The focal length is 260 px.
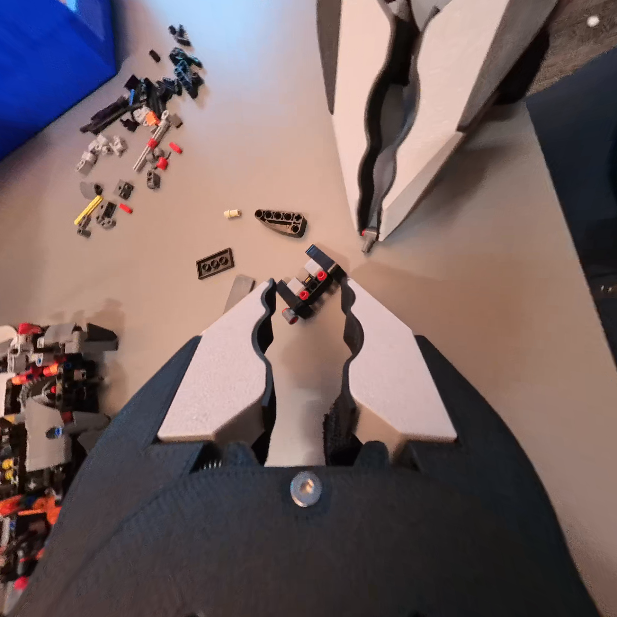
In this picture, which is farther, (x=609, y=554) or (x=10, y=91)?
(x=10, y=91)

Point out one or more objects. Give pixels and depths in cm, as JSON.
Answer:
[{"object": "small black sub-assembly", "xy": [308, 287], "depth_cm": 16.4}]

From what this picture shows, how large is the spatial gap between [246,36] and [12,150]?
348 mm

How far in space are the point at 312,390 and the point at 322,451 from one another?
0.117 feet

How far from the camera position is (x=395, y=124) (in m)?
0.18

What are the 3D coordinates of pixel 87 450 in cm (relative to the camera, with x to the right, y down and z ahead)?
(-15.8, 10.2, 18.5)

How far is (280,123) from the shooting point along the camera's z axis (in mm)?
207

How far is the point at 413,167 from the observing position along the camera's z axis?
0.404ft

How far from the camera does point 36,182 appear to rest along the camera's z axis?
31.0 cm

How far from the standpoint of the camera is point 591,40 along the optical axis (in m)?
0.81

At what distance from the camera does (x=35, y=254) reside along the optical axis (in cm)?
28.6

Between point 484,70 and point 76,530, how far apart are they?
173 millimetres

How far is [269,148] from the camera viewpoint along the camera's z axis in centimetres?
20.7

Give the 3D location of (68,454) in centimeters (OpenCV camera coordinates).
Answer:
(-16.1, 9.8, 17.4)

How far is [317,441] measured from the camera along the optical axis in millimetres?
159

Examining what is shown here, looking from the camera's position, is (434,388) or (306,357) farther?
(306,357)

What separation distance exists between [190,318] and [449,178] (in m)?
0.20

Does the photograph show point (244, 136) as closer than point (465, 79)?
No
